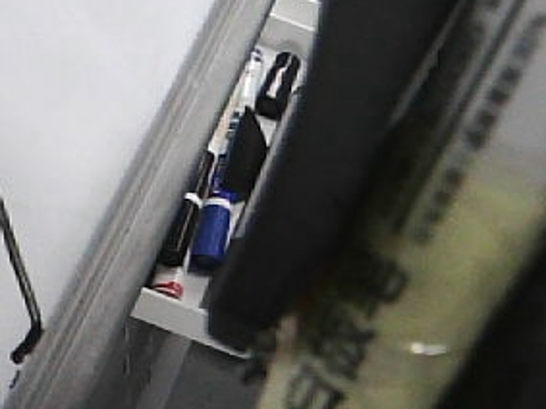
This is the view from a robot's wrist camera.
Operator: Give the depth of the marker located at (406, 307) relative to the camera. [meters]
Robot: 0.085 m
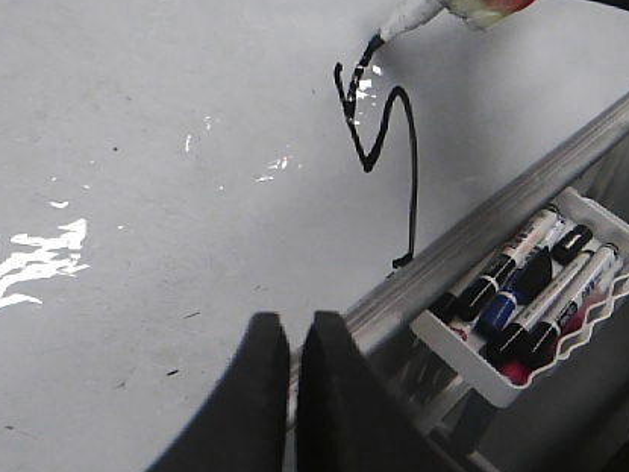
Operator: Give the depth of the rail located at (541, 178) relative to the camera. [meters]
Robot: 0.381 m
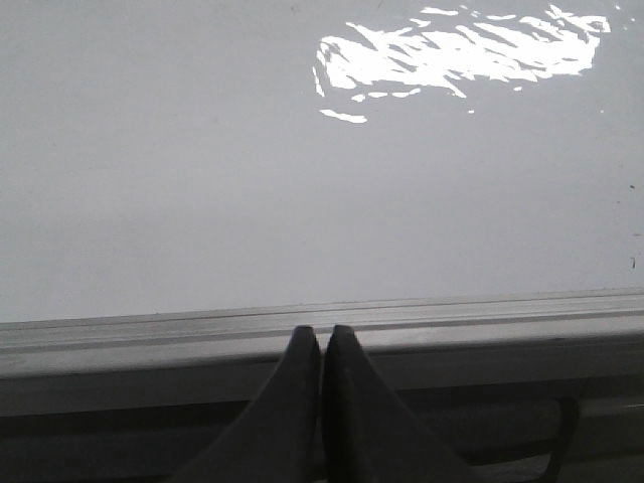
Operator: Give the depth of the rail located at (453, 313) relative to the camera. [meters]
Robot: 0.189 m
